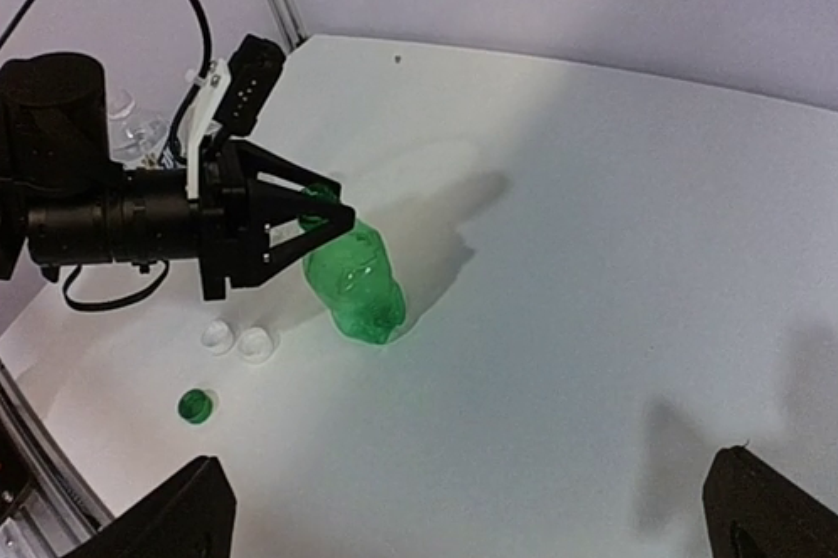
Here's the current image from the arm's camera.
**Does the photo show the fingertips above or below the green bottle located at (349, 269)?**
The fingertips appear below the green bottle located at (349, 269) in the photo.

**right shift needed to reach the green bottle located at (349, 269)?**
no

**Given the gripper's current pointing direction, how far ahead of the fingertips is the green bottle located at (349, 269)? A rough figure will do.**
Looks like 28 centimeters.

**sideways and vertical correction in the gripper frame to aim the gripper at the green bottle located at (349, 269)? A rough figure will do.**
Shift 8 centimeters left and 12 centimeters down.

